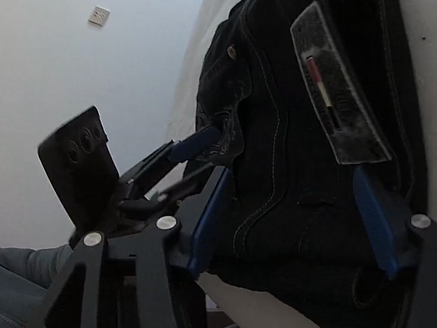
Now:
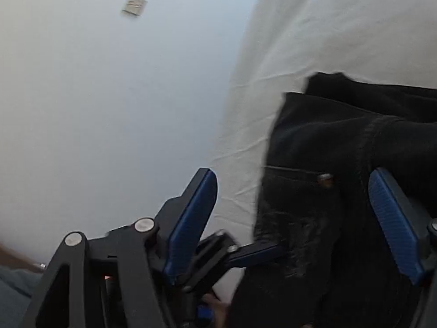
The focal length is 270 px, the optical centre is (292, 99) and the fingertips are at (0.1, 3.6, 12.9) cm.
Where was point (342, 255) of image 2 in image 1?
[248, 108]
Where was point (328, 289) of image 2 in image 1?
[241, 146]
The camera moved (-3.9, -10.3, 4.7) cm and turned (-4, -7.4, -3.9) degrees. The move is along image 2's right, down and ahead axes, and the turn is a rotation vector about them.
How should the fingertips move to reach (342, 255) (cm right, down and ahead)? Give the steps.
Match in image 1: (248, 108)
Lens distortion: too large to triangulate
Depth by eye ~ 14.6 cm
Right of the camera ~ 3.1 cm
Down from the camera ~ 9.7 cm
From the fingertips = (right, down, depth) - fingertips = (3.1, 9.7, 14.6) - (0.1, 3.6, 12.9) = (3.0, 6.1, 1.7) cm
Would the fingertips close on that exact spot? no
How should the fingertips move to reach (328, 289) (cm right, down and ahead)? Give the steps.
Match in image 1: (241, 146)
Lens distortion: too large to triangulate
Depth by eye ~ 14.3 cm
Right of the camera ~ 2.4 cm
Down from the camera ~ 12.5 cm
From the fingertips = (right, down, depth) - fingertips = (2.4, 12.5, 14.3) - (0.1, 3.6, 12.9) = (2.3, 8.9, 1.4) cm
Would the fingertips close on that exact spot? no
